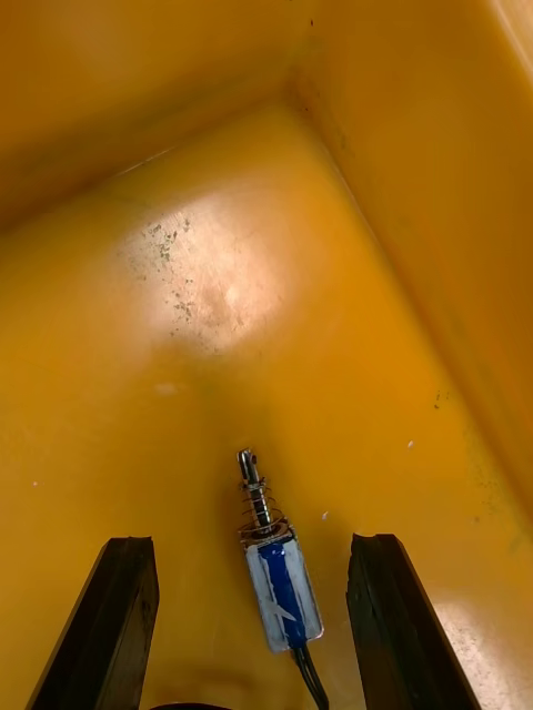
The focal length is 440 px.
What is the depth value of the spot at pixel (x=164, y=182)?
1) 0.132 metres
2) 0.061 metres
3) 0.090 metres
1

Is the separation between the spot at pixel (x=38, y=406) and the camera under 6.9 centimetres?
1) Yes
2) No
2

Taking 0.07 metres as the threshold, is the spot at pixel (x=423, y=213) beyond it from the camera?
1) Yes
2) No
1

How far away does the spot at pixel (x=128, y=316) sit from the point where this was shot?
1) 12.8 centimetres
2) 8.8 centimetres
1

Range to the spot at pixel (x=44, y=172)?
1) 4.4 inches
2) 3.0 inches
1

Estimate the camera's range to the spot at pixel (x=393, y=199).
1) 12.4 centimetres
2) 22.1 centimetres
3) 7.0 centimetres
1

